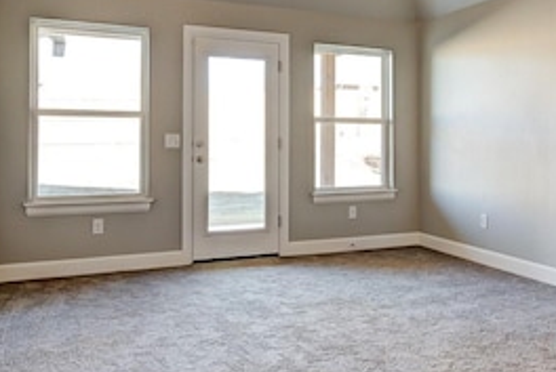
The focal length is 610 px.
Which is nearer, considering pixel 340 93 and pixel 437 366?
pixel 437 366

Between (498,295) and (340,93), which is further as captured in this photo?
(340,93)

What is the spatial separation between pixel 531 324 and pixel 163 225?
3238 millimetres

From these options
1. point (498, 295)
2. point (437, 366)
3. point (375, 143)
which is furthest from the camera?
point (375, 143)

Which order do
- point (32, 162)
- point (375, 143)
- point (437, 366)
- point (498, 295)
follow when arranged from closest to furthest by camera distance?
point (437, 366) < point (498, 295) < point (32, 162) < point (375, 143)

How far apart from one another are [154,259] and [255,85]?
5.84 feet

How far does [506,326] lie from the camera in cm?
349

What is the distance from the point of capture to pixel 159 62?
17.8 feet

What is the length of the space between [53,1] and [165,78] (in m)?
1.03

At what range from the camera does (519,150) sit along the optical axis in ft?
15.6

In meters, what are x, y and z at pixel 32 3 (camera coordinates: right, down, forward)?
(-1.87, -1.46, 5.05)

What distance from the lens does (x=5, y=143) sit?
200 inches

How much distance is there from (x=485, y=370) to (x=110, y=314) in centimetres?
238

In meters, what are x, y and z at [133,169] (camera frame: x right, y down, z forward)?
(-1.18, -0.16, 5.46)

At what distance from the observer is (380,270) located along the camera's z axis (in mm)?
5132

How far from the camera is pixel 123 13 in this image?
5286mm

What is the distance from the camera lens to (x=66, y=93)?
5.26 metres

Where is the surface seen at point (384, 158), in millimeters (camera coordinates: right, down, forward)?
(1134, -293, 6190)

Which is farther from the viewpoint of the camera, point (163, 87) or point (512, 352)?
point (163, 87)

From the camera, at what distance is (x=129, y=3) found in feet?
17.4

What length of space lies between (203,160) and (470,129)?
244 cm

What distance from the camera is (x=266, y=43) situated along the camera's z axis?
18.5 feet

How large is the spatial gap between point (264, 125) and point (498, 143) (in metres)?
2.16
